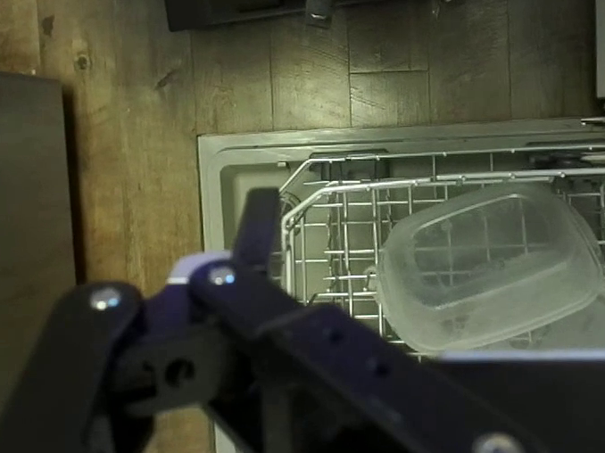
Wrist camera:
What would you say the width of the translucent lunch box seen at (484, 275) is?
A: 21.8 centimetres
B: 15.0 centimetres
B: 15.0 centimetres

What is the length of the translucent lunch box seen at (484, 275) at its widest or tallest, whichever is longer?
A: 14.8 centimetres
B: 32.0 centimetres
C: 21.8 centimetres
C: 21.8 centimetres

